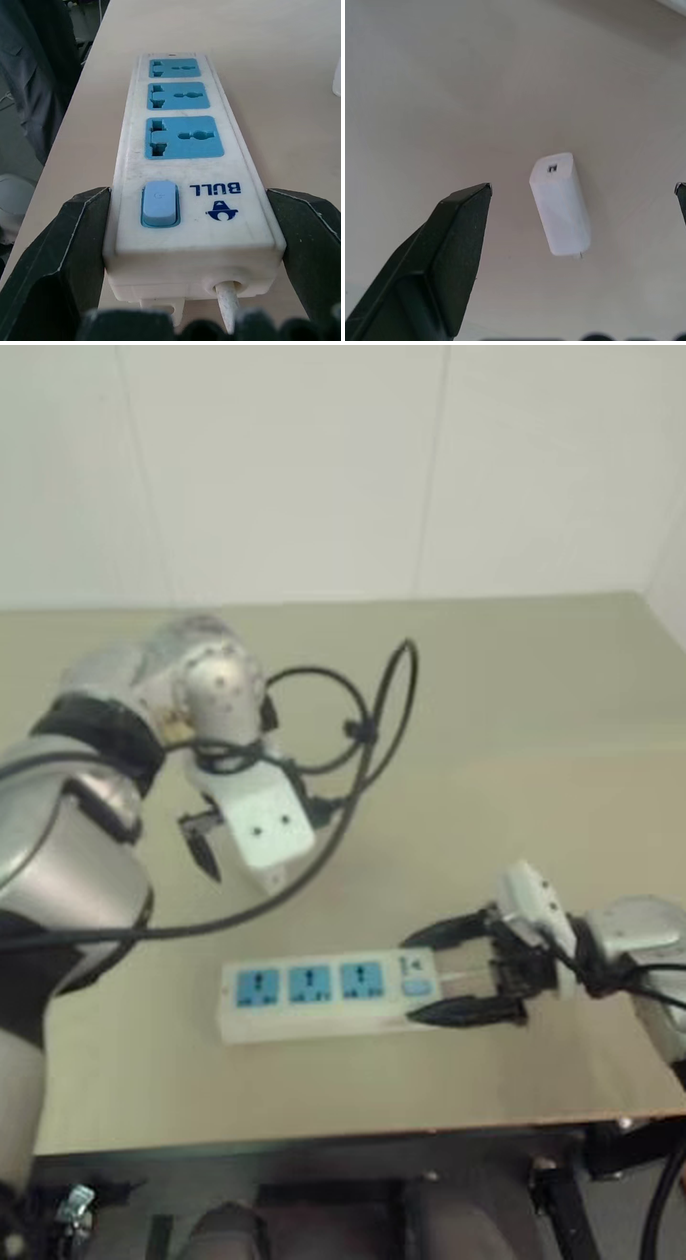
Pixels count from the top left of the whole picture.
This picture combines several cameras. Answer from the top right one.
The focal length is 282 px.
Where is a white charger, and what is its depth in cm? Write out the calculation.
Location: (559, 205)
Edges: (547, 156), (574, 256)
Size in pixels = √((574 - 547)² + (256 - 156)²) = 104 px
True size ≈ 5.9 cm
Distance from the camera = focal length × true size / size in pixels = 282 × 5.9 / 104 = 16.0 cm
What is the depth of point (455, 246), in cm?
7.0
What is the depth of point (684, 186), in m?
0.101
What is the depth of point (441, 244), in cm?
6.4
